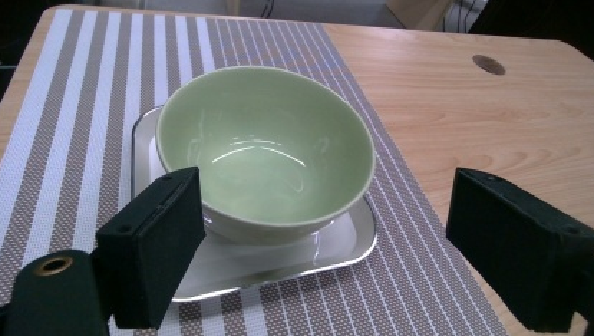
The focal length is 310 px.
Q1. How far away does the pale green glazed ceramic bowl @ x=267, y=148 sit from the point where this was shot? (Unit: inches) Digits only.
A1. 9

